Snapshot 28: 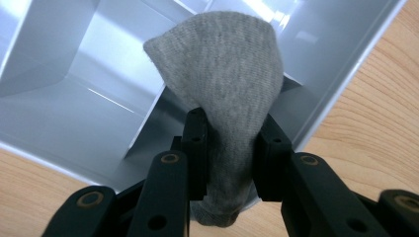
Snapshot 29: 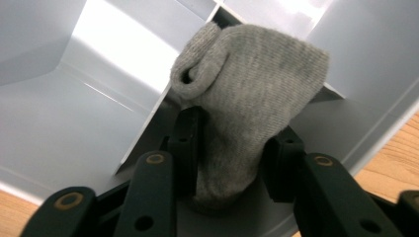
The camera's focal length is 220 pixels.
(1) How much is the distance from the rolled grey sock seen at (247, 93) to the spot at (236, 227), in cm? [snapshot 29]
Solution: 5.6 cm
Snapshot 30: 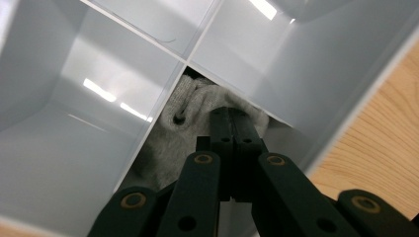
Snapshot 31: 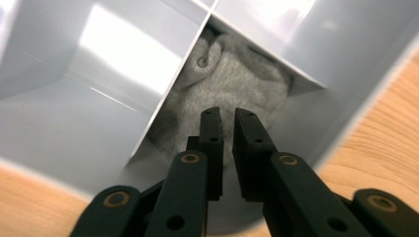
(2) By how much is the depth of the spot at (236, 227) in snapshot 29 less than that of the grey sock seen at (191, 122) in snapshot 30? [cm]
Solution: 3.3 cm
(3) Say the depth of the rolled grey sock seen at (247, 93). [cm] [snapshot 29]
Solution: 7.5 cm
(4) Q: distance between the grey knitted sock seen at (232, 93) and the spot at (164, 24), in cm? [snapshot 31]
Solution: 6.1 cm
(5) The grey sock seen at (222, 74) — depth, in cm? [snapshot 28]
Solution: 7.9 cm
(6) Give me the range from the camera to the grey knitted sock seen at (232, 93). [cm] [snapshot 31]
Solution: 12.2 cm
